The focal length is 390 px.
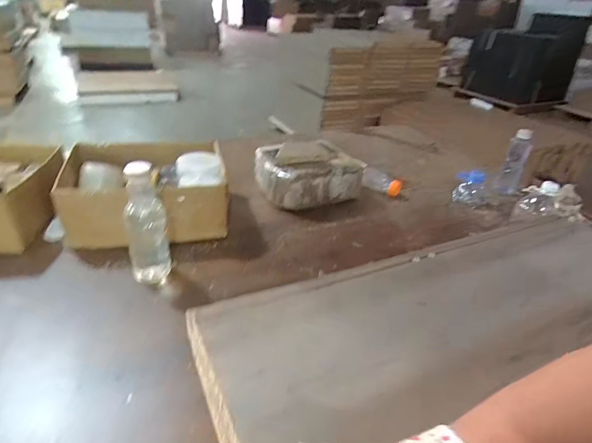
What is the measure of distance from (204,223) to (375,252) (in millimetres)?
359

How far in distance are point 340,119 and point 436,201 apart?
78.59 inches

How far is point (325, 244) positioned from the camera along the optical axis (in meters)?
0.808

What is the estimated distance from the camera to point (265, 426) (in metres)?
0.360

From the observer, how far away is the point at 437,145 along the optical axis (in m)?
1.305

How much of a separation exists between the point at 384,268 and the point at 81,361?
0.449 m

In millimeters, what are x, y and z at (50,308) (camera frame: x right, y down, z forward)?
(-384, 136, 607)

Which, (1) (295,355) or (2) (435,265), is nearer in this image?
(1) (295,355)

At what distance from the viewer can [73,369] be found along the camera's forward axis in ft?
1.735

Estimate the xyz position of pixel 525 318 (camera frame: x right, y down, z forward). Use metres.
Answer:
(0.293, 0.125, 0.496)

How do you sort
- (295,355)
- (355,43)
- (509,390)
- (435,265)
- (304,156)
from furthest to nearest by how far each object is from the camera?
1. (355,43)
2. (304,156)
3. (435,265)
4. (295,355)
5. (509,390)

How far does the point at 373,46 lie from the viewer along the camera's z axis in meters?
2.241

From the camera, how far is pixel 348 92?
260.4 centimetres

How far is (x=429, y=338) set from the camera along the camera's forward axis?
460mm

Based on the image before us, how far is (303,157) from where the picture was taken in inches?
35.30

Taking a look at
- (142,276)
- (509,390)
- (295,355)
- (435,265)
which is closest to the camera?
(509,390)

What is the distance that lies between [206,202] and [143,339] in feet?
0.924

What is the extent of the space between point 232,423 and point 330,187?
0.655 metres

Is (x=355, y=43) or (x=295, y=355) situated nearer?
(x=295, y=355)

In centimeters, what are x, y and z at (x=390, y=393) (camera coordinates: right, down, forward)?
(9.7, 17.7, 39.7)

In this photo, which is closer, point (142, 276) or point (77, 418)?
point (77, 418)

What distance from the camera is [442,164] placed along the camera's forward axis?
1243 millimetres

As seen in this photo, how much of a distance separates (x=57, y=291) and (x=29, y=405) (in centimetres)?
19.9
